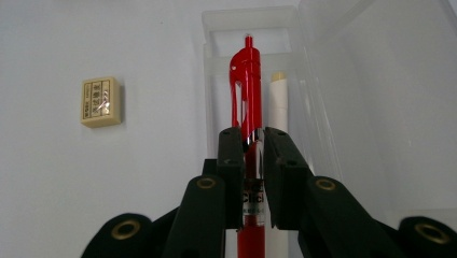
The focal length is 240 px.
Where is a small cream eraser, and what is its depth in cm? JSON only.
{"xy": [100, 101], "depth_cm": 15.8}
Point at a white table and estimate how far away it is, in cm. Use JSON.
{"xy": [54, 188], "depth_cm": 15.2}
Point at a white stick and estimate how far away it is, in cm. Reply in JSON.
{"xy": [278, 108], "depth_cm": 15.8}
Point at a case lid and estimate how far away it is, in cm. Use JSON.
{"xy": [377, 97], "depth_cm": 17.1}
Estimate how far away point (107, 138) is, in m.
0.16
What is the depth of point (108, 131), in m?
0.17
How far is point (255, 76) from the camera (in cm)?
9.7
